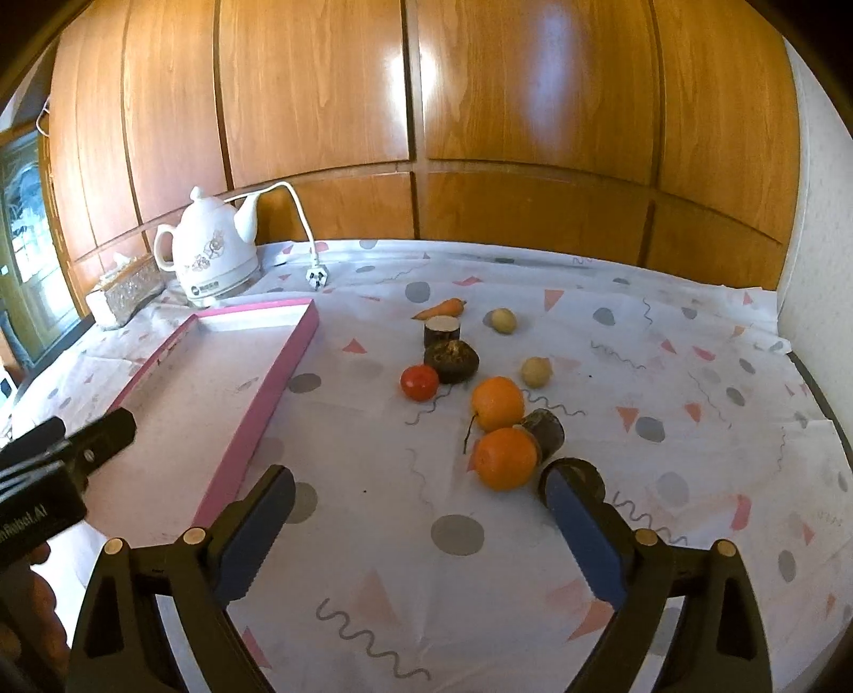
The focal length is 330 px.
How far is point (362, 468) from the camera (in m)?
0.21
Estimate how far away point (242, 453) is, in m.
0.19
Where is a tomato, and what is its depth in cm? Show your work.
Location: (419, 381)
Edges: (400, 383), (439, 383)
Size in pixels = 439 - 400 = 39 px
True size ≈ 2.9 cm
Distance from the camera = focal length * true size / size in pixels = 330 * 2.9 / 39 = 24.5 cm
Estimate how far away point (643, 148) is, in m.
0.32
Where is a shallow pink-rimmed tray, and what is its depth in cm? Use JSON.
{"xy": [202, 400], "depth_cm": 25.6}
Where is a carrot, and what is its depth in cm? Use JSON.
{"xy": [451, 306], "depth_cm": 35.1}
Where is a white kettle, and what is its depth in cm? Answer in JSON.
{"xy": [214, 254], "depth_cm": 40.1}
